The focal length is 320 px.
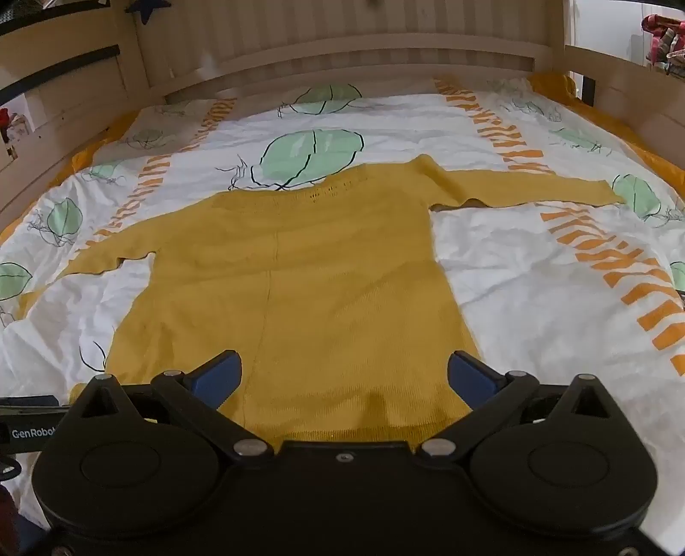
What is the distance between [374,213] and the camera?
42.7 centimetres

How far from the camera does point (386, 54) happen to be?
1.082 meters

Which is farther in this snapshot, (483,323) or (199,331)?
(199,331)

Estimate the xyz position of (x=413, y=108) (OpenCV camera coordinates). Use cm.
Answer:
(17.7, -45.6, 74.9)

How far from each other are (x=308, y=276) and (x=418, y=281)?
0.120 metres

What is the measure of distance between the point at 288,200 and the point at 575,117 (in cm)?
81.6

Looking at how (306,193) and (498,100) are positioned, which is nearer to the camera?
(306,193)

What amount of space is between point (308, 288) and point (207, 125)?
99.8 cm

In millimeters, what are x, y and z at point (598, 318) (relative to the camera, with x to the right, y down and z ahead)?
(206, 31, 200)

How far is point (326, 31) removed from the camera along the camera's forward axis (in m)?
1.032

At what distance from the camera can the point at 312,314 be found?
1.010 ft

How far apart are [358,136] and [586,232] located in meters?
0.495

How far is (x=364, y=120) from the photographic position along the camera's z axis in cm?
73.4

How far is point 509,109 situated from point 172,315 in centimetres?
91.1

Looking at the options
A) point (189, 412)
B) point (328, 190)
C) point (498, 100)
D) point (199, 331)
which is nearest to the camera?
point (189, 412)

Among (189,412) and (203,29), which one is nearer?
(189,412)

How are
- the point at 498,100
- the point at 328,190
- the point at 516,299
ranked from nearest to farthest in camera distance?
the point at 516,299, the point at 328,190, the point at 498,100

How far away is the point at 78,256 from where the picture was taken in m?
0.465

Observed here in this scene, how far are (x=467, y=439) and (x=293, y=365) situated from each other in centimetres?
22.3

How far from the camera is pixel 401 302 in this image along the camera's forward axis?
0.293 meters

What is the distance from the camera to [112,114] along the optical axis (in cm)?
97.3

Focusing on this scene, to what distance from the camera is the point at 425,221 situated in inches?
15.62

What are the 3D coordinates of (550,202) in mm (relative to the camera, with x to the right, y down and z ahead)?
(302, -116, 394)
